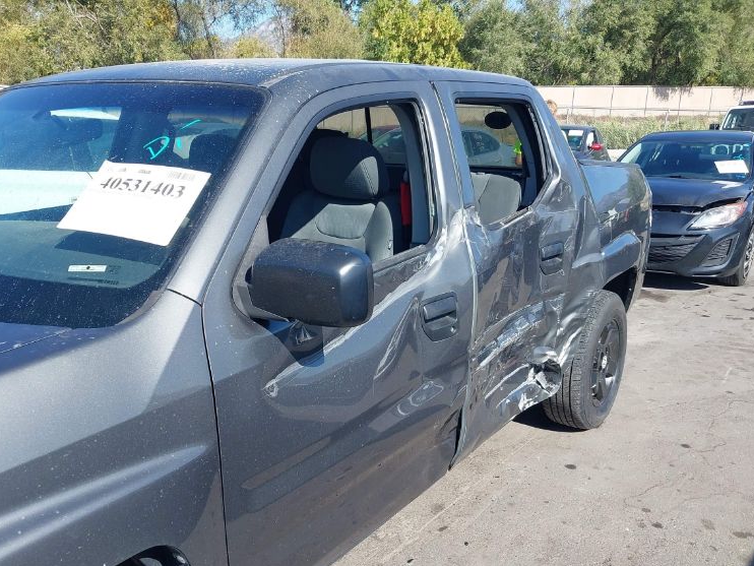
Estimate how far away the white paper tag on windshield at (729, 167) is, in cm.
836.7
